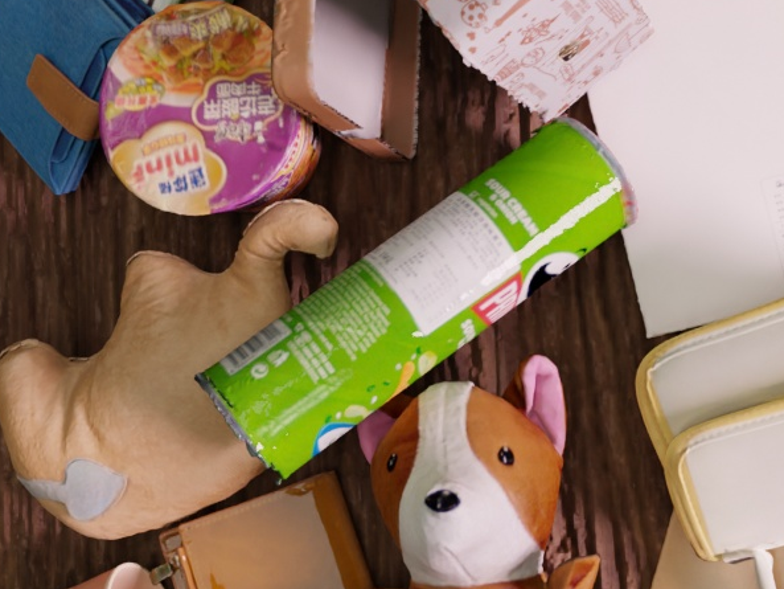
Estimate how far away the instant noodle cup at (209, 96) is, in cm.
67.0
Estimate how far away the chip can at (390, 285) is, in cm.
62.5
